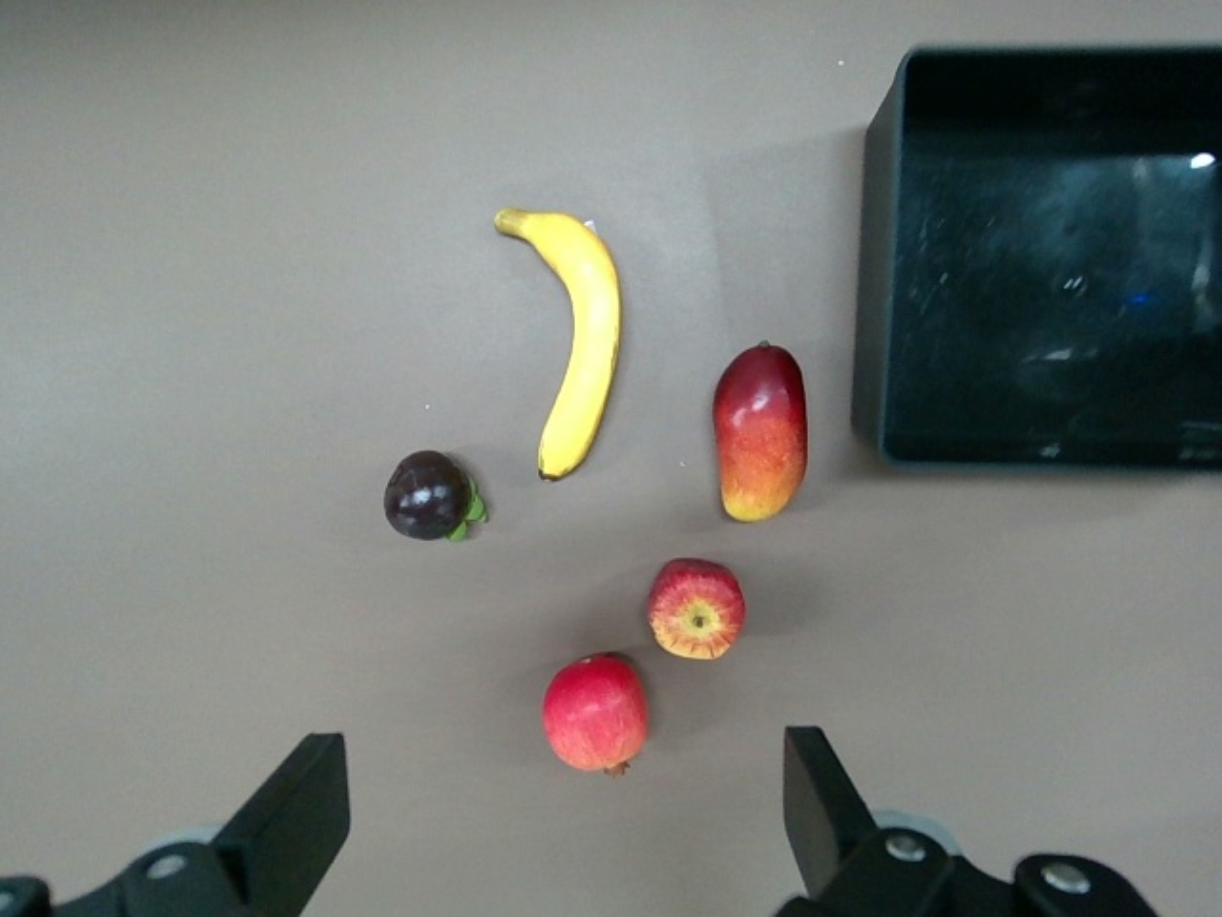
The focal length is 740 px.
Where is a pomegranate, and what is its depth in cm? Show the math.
Pixel: (596, 711)
Opposite edges: (594, 656), (594, 768)
Span in the image = 768 - 656 = 112 px
True span: about 7.7 cm
Depth = focal length * true span / span in the image = 740 * 7.7 / 112 = 50.9 cm
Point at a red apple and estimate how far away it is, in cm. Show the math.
Pixel: (697, 606)
Opposite edges: (696, 558), (696, 658)
Span in the image = 658 - 558 = 100 px
True span: about 6.8 cm
Depth = focal length * true span / span in the image = 740 * 6.8 / 100 = 50.3 cm
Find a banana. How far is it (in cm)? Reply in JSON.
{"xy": [566, 243], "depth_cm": 50.0}
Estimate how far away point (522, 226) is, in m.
0.513
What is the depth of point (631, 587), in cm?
56.3
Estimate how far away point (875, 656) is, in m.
0.564
